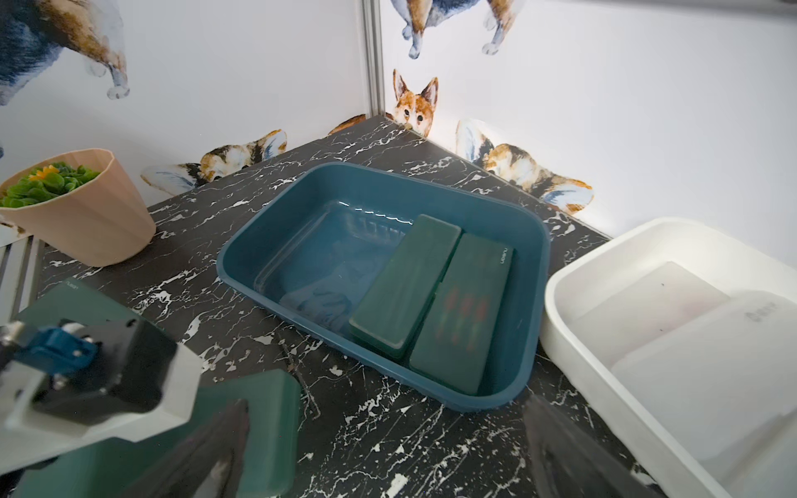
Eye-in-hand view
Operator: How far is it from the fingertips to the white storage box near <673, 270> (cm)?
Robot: About 41.2 centimetres.
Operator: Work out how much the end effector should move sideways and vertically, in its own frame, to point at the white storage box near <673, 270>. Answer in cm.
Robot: You'd move 33.6 centimetres right and 7.7 centimetres down.
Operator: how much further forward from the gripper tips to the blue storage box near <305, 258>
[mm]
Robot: That'd be 301 millimetres.
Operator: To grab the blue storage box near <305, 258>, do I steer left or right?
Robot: I'd say left.
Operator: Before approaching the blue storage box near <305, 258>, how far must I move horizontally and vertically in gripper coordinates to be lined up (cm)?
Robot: It's 12.3 centimetres left and 10.4 centimetres down.
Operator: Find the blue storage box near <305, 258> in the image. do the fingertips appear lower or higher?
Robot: The fingertips are lower in the image.
